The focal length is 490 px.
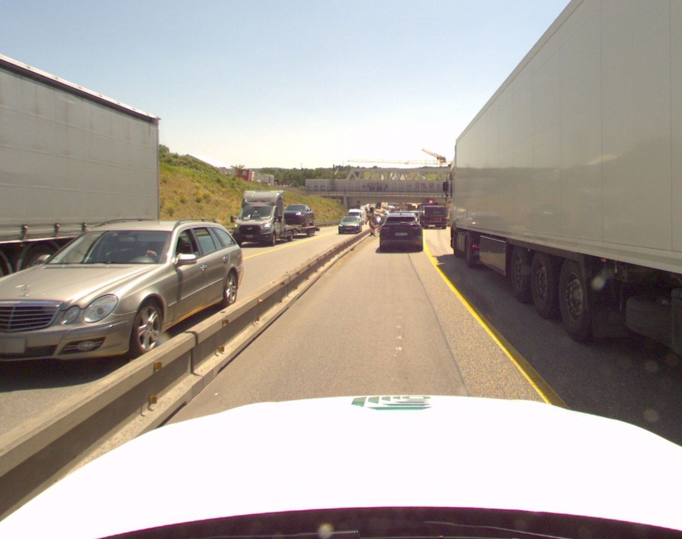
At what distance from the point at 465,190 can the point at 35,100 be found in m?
10.0

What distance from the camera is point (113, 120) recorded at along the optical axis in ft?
35.4

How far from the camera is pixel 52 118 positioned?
353 inches

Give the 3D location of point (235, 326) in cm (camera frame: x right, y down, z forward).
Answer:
(-115, 60, 569)

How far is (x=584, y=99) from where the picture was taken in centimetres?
479

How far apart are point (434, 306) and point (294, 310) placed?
2.27 m

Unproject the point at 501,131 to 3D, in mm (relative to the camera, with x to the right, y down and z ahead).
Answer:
(3033, -2538, 8666)

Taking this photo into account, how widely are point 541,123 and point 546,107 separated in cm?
30

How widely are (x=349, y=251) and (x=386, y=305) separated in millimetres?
12411

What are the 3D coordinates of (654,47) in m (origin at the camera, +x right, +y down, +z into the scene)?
(2.44, -1.69, 3.41)

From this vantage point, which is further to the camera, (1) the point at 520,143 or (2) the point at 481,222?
(2) the point at 481,222

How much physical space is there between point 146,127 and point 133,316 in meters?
8.19

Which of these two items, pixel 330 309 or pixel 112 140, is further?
pixel 112 140

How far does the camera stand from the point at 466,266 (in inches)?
554

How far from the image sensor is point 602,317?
473cm

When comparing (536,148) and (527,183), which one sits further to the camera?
(527,183)

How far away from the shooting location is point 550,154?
233 inches

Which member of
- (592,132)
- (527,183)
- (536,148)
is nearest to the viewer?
(592,132)

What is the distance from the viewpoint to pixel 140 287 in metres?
5.79

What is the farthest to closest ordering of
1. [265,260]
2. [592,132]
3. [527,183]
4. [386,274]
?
[265,260] > [386,274] > [527,183] > [592,132]

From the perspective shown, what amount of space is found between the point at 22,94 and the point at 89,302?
4816 millimetres

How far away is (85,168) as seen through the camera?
984 centimetres

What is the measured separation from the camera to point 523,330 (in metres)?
6.40
